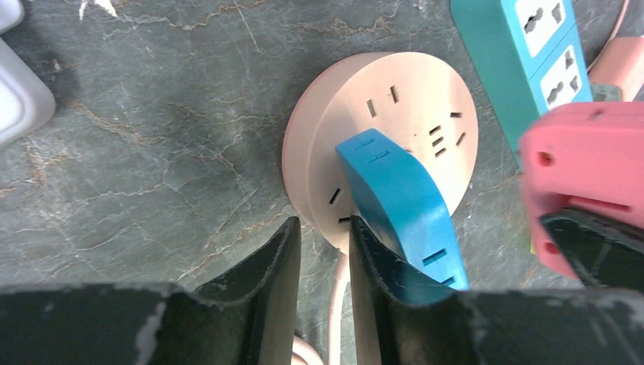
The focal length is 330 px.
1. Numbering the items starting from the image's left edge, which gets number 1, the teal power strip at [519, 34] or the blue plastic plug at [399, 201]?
the blue plastic plug
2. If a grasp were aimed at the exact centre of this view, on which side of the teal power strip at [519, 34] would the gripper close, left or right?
left
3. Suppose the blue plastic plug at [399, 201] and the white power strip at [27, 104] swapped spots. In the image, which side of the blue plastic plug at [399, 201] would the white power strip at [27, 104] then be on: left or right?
right
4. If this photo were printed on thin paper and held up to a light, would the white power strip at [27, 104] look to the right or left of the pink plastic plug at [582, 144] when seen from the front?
left
